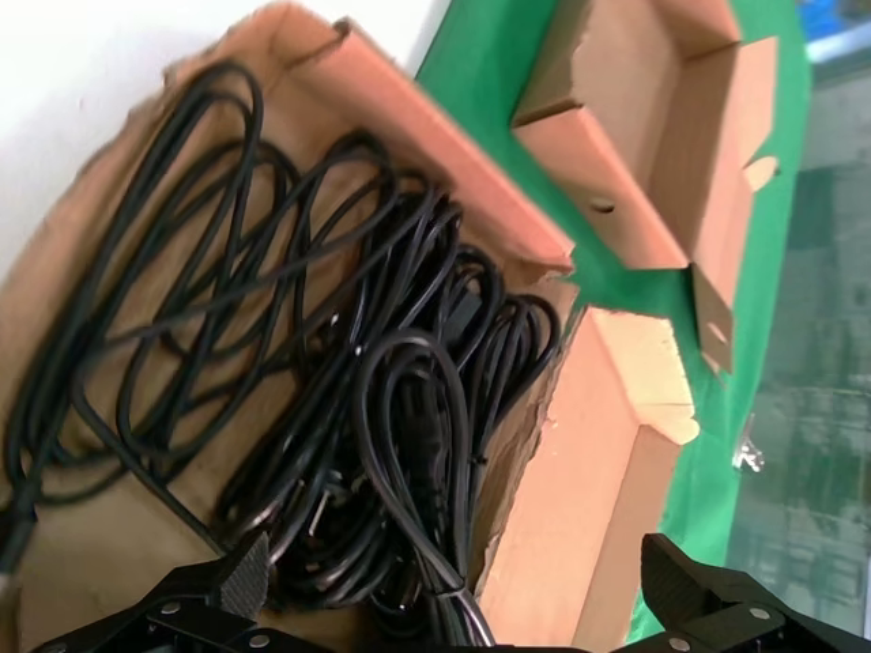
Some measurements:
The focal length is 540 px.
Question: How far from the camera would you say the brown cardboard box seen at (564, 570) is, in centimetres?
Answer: 37.2 cm

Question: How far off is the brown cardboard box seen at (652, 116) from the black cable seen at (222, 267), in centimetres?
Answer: 41.8 cm

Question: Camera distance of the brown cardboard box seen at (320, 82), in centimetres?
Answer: 23.7 cm

